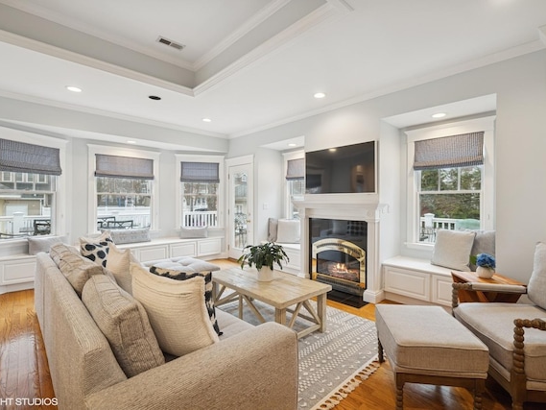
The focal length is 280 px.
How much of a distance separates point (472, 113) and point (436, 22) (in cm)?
150

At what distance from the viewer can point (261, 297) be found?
7.84 ft

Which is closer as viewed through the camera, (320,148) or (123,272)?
(123,272)

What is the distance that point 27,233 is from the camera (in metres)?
4.27

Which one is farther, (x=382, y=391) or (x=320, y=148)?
(x=320, y=148)

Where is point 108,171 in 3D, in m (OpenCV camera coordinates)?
(-2.88, -0.59, 5.06)

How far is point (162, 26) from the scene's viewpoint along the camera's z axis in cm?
265

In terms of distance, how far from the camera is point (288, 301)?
2.29m

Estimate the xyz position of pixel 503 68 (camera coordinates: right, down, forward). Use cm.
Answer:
(215, -127, 250)

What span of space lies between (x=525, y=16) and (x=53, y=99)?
17.1 ft

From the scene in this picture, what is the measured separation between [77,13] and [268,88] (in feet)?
6.19

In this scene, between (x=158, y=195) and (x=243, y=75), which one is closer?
(x=243, y=75)

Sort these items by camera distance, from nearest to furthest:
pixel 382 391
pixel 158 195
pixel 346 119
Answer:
pixel 382 391
pixel 346 119
pixel 158 195

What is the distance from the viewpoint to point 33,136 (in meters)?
4.18

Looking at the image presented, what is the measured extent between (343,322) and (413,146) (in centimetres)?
243

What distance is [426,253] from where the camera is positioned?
352cm

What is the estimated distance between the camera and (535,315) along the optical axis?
1837 millimetres

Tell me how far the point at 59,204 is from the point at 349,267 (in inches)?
179

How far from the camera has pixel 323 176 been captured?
12.9ft

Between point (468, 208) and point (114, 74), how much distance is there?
428cm

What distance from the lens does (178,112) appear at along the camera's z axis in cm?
435

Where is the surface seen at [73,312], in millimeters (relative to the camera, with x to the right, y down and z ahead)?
(-915, 495, 1327)

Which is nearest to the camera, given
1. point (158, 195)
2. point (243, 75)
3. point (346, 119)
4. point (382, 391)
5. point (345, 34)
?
point (382, 391)
